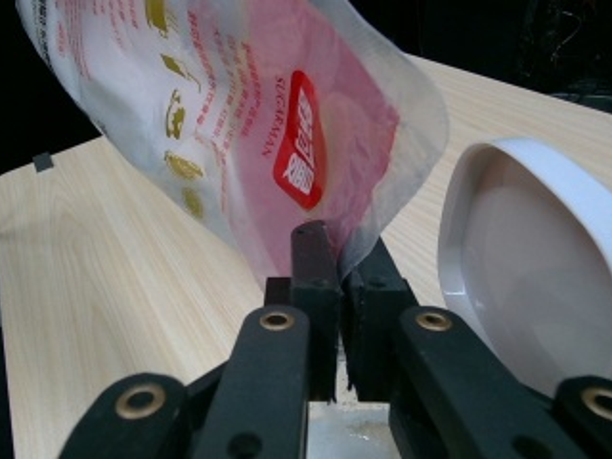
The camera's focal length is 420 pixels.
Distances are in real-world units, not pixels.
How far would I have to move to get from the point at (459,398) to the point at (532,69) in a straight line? 190.5 centimetres
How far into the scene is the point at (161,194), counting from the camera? 43.5 centimetres
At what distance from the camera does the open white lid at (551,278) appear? 11.1 centimetres
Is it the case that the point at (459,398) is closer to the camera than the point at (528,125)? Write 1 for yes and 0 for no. 1
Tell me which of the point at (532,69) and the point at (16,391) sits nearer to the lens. the point at (16,391)
